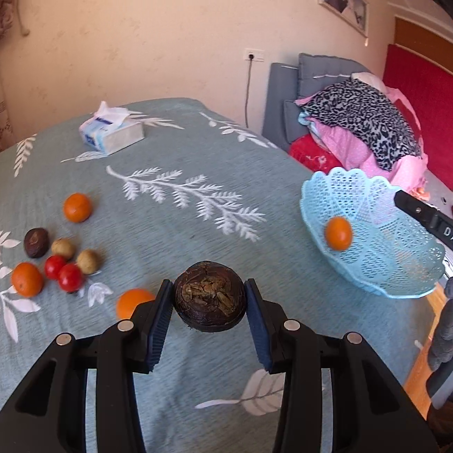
The horizontal direction the dark brown wrinkled fruit at (x=209, y=301) must move in the image to reach the large orange at (x=136, y=296) is left.
the depth move for the dark brown wrinkled fruit at (x=209, y=301) to reach the large orange at (x=136, y=296), relative to the camera, is farther
Horizontally in the image, the smaller orange at (x=78, y=208) is, relative to the dark brown wrinkled fruit at (x=209, y=301), to the left.
Vertical direction of the smaller orange at (x=78, y=208) from the dark brown wrinkled fruit at (x=209, y=301) in the frame: up
toward the smaller orange at (x=78, y=208), the camera-relative depth direction for the dark brown wrinkled fruit at (x=209, y=301): farther
Sliding the large orange at (x=136, y=296) over to the smaller orange at (x=78, y=208) would move it in the image in this vertical direction: up.
